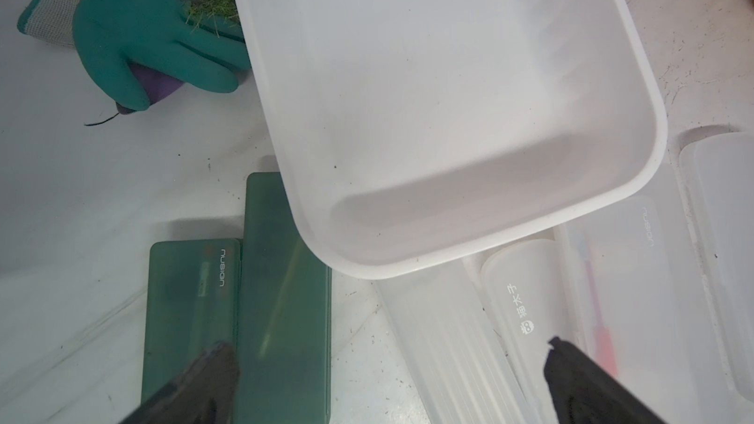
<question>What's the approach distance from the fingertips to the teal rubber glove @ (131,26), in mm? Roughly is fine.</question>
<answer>245mm</answer>
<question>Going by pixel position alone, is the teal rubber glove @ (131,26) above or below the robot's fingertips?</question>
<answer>above</answer>
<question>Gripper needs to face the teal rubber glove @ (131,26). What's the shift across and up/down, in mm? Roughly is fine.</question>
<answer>236mm left, 77mm up</answer>
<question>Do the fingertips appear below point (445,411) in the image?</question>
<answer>no</answer>
